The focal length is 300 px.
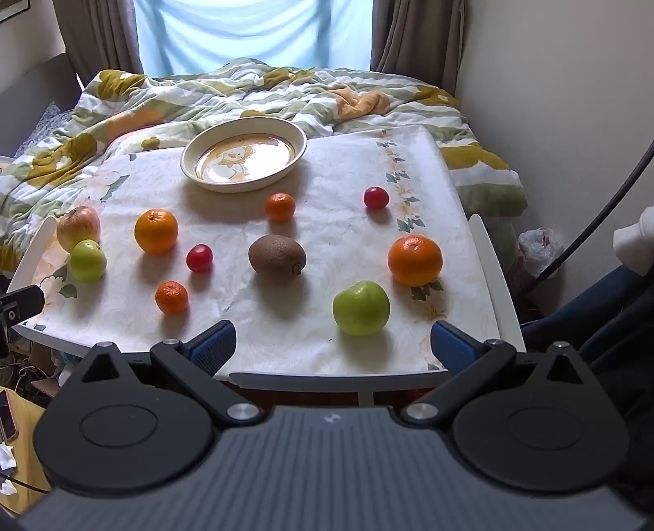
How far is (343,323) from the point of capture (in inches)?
10.35

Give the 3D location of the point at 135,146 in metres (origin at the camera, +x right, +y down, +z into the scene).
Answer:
(-0.595, -0.320, 0.754)

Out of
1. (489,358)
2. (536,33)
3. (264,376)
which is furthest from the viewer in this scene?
(536,33)

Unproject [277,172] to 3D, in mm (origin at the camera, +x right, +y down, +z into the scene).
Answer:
(-69, -100, 379)

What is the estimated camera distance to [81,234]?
0.296 m

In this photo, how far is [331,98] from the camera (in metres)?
0.894

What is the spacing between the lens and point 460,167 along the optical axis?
62.3 cm

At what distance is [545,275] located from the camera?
56.7 centimetres

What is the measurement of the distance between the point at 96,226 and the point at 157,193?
0.111m

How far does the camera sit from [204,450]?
0.042m

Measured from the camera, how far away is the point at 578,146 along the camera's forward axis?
0.555 meters

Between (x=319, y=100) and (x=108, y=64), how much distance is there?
1.251 meters

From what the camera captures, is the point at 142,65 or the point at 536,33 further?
the point at 142,65

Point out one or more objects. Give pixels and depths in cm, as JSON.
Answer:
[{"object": "wall", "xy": [552, 102], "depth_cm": 62.3}, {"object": "kiwi", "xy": [277, 254], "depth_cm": 29.2}, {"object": "plastic bag", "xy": [540, 245], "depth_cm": 70.1}, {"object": "empty cream bowl", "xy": [244, 153], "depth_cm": 45.4}]

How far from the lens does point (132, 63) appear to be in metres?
1.121

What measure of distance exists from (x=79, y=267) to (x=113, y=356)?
311 mm

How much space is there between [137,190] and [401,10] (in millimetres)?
1329

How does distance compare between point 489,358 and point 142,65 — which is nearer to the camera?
point 489,358
